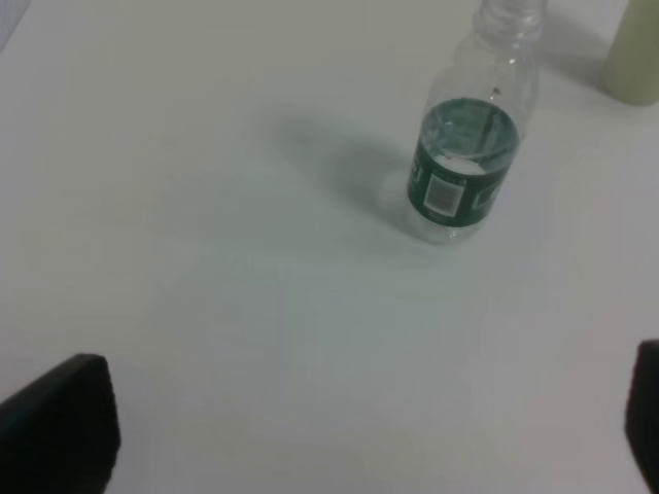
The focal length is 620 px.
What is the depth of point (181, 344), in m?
0.357
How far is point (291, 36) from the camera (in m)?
0.547
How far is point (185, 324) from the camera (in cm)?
36.5
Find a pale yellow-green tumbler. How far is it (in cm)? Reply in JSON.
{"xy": [632, 64], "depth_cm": 47.6}
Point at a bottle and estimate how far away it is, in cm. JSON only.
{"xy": [481, 102], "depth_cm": 33.0}
